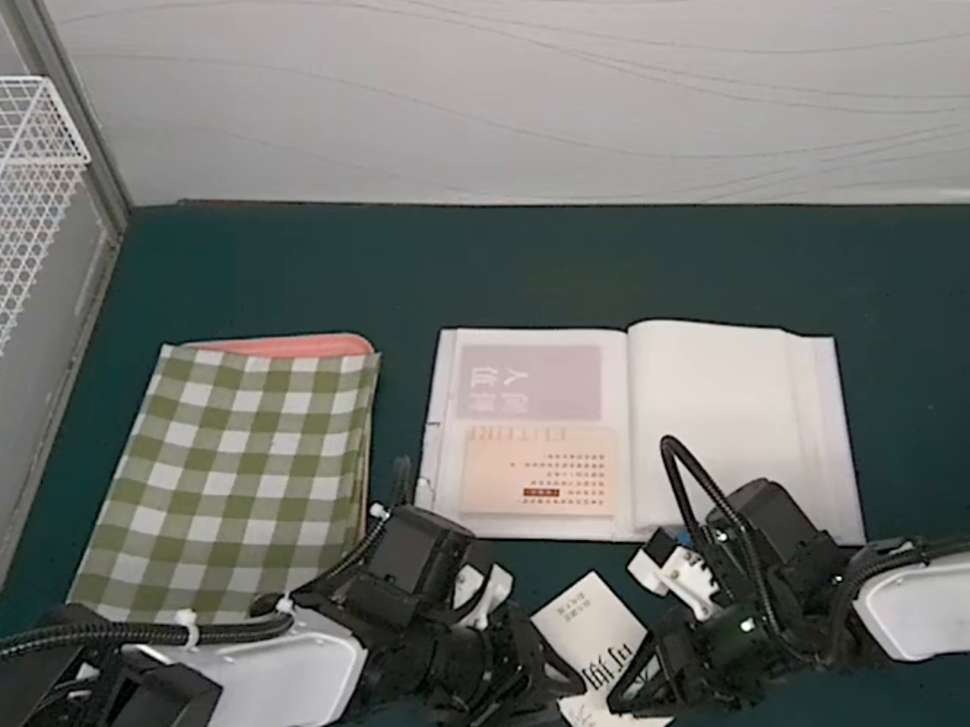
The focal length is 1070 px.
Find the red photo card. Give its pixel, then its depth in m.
(495, 383), 1.066 m
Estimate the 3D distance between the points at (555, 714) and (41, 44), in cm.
80.4
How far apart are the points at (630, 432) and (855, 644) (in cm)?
37.5
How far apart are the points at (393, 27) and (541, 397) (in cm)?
40.5
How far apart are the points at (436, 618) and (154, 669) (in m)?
0.281
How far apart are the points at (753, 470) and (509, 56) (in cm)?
48.6
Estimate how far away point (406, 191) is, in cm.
124.9
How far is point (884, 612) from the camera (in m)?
0.677
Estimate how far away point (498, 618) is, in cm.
81.5
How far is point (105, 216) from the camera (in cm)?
123.0
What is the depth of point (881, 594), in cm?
67.6
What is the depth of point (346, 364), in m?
1.084
